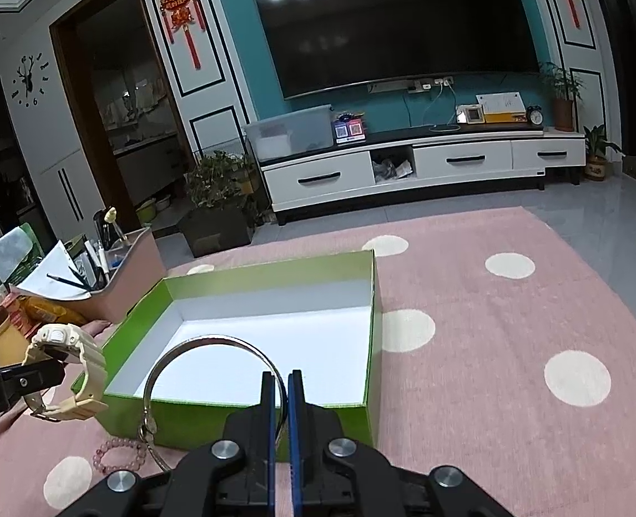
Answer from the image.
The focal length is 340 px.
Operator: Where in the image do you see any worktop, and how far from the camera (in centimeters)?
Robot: (510, 378), 25.3 cm
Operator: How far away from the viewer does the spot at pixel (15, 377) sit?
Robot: 13.1 cm
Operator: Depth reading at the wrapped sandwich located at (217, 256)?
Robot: The camera can't see the wrapped sandwich from here.
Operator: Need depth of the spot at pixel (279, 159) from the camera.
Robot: 184.5 cm
